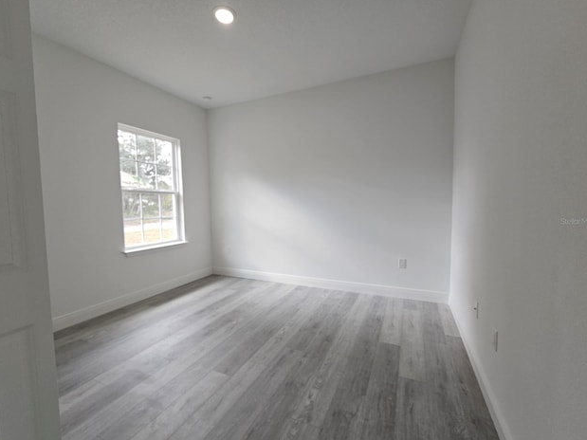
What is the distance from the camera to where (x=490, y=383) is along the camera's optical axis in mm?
1438

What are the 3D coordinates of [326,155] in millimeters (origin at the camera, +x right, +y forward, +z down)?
(458, 3428, -902)

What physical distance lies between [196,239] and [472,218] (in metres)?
3.69

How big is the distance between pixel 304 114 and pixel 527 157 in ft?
9.45

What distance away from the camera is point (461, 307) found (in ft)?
7.60

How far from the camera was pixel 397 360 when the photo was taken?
6.24ft

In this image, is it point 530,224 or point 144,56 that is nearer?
point 530,224

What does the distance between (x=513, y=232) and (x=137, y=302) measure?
12.1 feet

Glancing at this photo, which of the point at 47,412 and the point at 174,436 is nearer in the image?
the point at 47,412

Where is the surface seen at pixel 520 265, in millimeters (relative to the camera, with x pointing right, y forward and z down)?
(1026, 1120, 208)

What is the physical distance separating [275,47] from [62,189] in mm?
2561

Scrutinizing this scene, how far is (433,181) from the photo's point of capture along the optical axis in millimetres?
2916

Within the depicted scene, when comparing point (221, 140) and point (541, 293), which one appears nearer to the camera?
point (541, 293)

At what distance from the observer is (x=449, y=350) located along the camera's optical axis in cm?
202

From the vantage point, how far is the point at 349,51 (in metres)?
2.61

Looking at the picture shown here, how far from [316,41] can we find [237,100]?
1784 millimetres

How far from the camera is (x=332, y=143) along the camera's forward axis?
133 inches

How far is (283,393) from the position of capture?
1583 millimetres

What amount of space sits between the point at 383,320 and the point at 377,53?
282cm

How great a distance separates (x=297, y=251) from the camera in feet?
12.1

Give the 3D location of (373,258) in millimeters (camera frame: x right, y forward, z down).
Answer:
(1041, 3231, 502)

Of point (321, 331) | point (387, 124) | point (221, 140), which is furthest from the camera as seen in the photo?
point (221, 140)

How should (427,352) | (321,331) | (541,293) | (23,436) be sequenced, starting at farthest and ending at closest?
(321,331) > (427,352) > (541,293) > (23,436)
